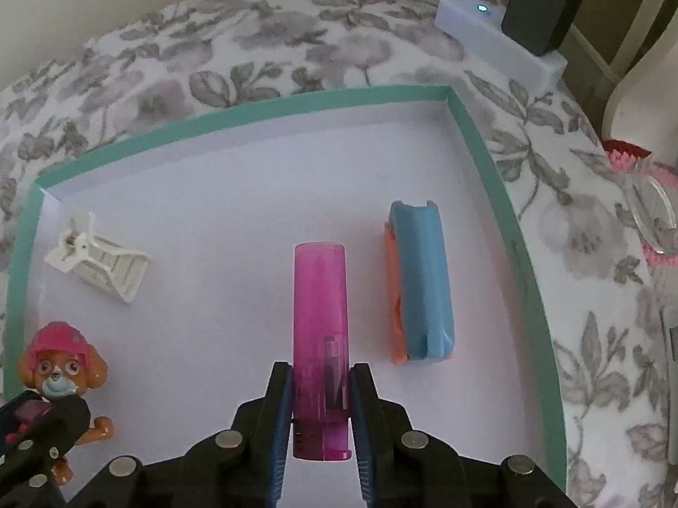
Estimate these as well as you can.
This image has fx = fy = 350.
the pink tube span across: 1.9 cm
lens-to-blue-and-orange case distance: 12.9 cm
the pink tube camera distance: 12.1 cm
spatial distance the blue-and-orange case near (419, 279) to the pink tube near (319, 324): 4.2 cm
